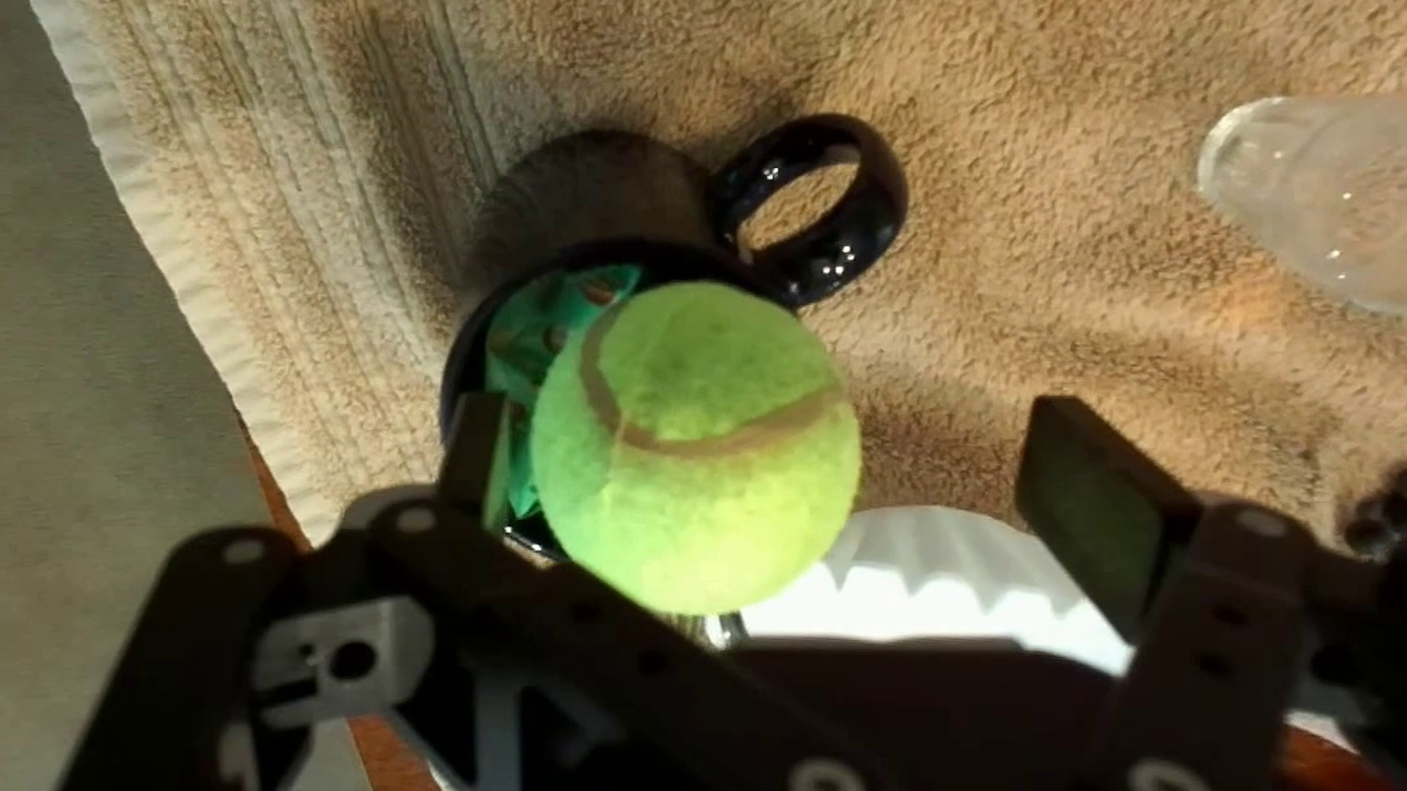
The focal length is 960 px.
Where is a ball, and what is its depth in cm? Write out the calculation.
Position in the image: (700, 503)
Edge pixels: (587, 327), (804, 571)
Span in the image = √((804 - 587)² + (571 - 327)²) = 327 px
Actual span ≈ 5.9 cm
Distance = focal length · actual span / span in the image = 960 · 5.9 / 327 = 17.3 cm
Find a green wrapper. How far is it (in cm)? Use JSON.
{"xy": [523, 355], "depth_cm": 21.3}
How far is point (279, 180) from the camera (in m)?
0.274
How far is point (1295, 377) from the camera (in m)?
0.304
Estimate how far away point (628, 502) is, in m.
0.161
